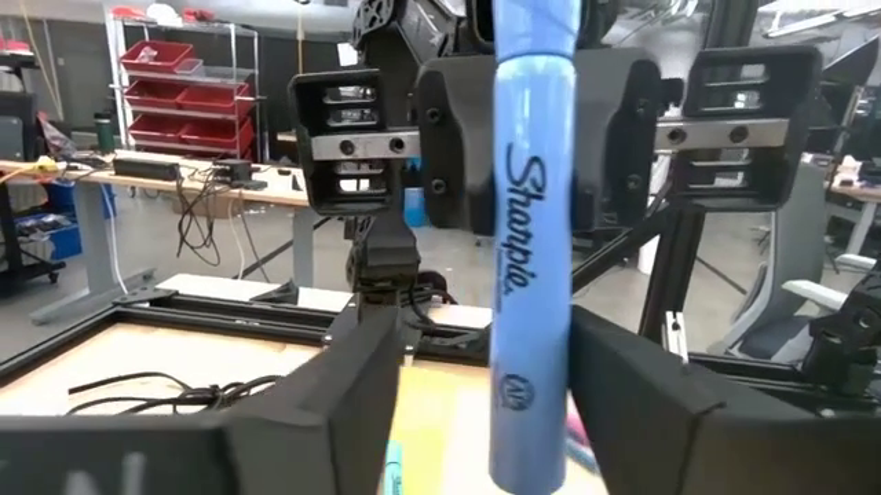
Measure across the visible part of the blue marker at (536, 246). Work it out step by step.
Real size ≈ 1.5 cm
Edge pixels: (499, 246), (570, 247)
Size in pixels = √((570 − 499)² + (247 − 246)²) = 71 px
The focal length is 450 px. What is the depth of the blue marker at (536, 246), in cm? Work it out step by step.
Depth = focal length × real size ÷ size in pixels = 450 × 1.5 ÷ 71 = 9.5 cm
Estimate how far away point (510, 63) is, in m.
0.09
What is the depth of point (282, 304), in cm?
67.4
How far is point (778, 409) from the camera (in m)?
0.06
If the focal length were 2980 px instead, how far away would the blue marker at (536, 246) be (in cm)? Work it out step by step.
Depth = focal length × real size ÷ size in pixels = 2980 × 1.5 ÷ 71 = 63.0 cm
